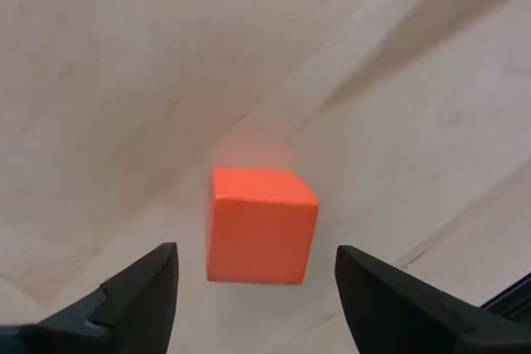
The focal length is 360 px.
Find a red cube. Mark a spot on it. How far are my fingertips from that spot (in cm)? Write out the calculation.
Where the fingertips would meet: at (268, 263), depth ≈ 11.0 cm
Red cube: at (259, 224), depth ≈ 10.0 cm
Ahead = object depth − fingertip depth = 10.0 − 11.0 = -1.0 cm
Right of the fingertips ≈ -0.3 cm
Down from the fingertips ≈ -1.2 cm
Total distance = √(ahead² + right² + down²) = √((-1.0)² + (-0.3)² + (-1.2)²) = 1.6 cm
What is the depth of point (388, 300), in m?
0.077
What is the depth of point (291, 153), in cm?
12.6
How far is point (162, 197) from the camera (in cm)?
12.8
